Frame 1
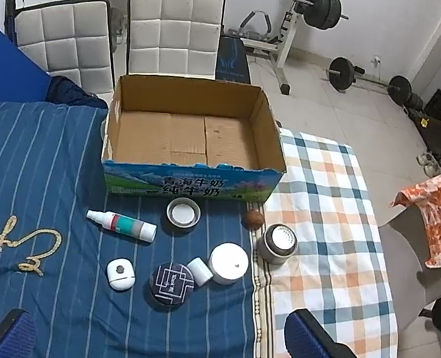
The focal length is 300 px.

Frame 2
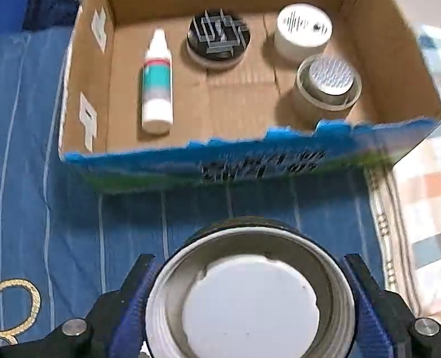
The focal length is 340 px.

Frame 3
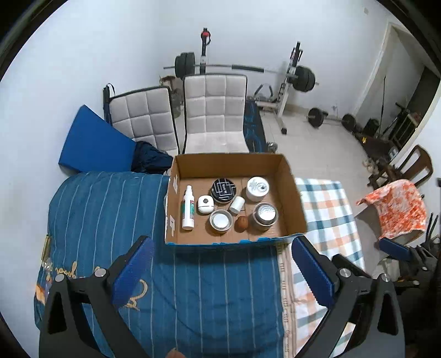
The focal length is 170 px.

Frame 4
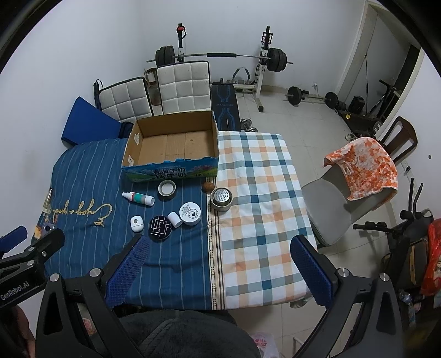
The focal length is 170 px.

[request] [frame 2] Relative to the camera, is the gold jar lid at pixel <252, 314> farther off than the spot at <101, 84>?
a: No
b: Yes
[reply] a
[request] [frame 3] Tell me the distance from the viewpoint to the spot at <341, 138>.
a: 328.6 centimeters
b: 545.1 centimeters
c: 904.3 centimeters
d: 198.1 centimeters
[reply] d
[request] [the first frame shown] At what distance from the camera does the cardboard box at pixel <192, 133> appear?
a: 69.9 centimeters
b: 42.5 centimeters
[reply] a
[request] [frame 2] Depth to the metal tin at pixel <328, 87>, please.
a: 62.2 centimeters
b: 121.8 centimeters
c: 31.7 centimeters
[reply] c
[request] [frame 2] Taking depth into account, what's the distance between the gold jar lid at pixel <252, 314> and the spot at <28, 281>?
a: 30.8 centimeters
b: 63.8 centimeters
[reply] a
